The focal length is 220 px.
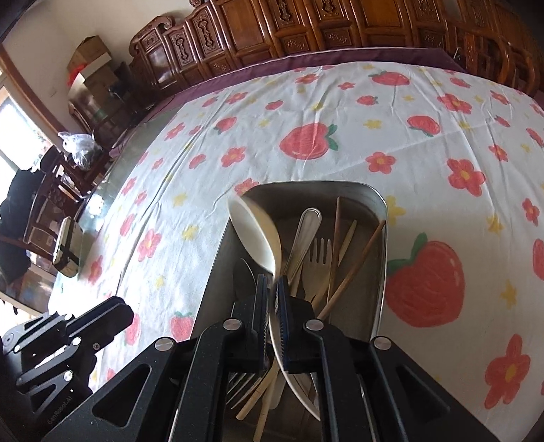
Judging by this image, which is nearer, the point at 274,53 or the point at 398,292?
the point at 398,292

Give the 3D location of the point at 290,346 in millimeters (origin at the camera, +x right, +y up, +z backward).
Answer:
(7, -44, -68)

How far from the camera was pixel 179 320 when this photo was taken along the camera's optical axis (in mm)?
204

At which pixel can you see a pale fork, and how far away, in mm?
[320, 259], 181 mm

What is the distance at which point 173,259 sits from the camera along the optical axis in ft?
0.830

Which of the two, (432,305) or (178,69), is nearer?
(432,305)

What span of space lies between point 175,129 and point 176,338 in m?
0.493

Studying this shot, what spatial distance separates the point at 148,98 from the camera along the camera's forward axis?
4.476 feet

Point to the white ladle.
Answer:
[256, 234]

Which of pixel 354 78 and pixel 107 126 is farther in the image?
pixel 107 126

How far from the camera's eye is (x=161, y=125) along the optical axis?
1.898 feet

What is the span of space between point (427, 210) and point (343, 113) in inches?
7.64

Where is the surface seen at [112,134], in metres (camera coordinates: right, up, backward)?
(-1.168, 0.652, -1.197)

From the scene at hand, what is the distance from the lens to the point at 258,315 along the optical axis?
0.082 m

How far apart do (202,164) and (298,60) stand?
803mm

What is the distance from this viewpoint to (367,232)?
0.182 metres

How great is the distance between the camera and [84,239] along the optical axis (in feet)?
1.387

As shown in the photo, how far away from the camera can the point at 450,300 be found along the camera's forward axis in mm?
125

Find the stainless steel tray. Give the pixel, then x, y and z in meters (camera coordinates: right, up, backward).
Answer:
(380, 216), at (0.082, 0.004, -0.152)

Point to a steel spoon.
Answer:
(304, 234)

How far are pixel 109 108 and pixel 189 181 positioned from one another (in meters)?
1.579
